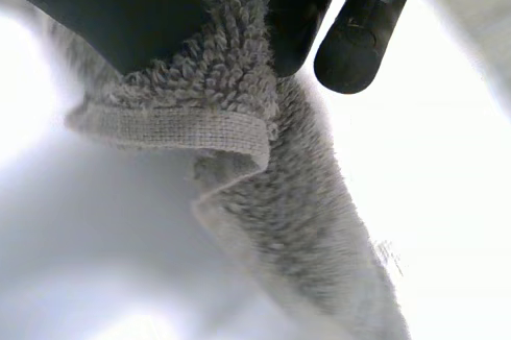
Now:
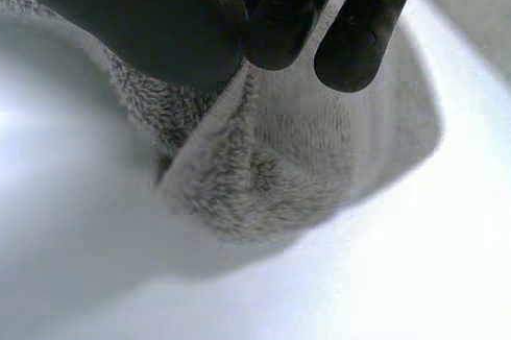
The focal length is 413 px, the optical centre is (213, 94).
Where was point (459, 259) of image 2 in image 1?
[416, 206]
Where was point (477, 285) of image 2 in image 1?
[427, 225]
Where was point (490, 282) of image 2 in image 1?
[437, 224]
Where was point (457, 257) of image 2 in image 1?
[415, 205]
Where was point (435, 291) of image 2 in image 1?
[395, 228]
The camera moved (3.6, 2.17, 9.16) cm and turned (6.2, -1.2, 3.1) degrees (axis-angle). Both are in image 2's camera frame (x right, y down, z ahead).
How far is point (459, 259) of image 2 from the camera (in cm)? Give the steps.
Same point in image 1: (416, 206)
Lens distortion: small
Without the rotation = (416, 206) rotated by (-6.2, 1.2, -3.1) degrees = (442, 245)
Shift in x = 442 - 459 = -17 px
Pixels from centre = 442 - 213 = 229 px
Depth = (focal length * move right - pixels from centre * move ahead) / shift = (413 * 3.6 - 229 * 9.16) / (-17) = (1486.8 - 2097.64) / (-17) = -610.84 / (-17) = 35.9 cm
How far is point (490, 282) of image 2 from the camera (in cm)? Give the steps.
Same point in image 1: (437, 224)
Lens distortion: small
Without the rotation = (437, 224) rotated by (-6.2, 1.2, -3.1) degrees = (466, 264)
Shift in x = 466 - 490 = -24 px
Pixels from centre = 466 - 213 = 253 px
Depth = (focal length * move right - pixels from centre * move ahead) / shift = (413 * 3.6 - 253 * 9.16) / (-24) = (1486.8 - 2317.48) / (-24) = -830.68 / (-24) = 34.6 cm
